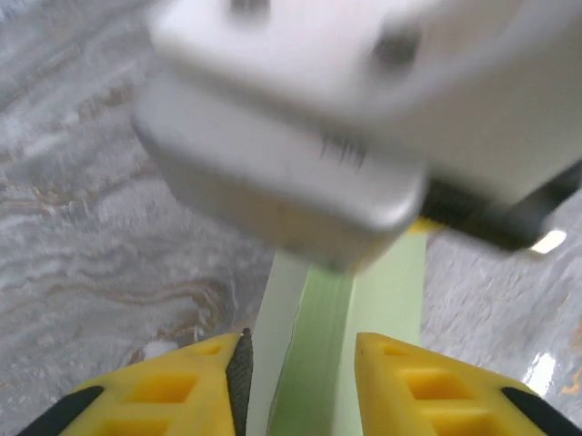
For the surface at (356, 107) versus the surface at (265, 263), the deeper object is the surface at (265, 263).
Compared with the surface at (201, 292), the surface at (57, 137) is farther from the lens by 7.2 cm.
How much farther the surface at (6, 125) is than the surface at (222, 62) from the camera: 28.2 cm.
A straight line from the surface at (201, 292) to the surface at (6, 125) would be 25.5 cm long.
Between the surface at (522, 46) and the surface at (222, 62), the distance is 3.4 cm.
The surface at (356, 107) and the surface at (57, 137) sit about 35.4 cm from each other.
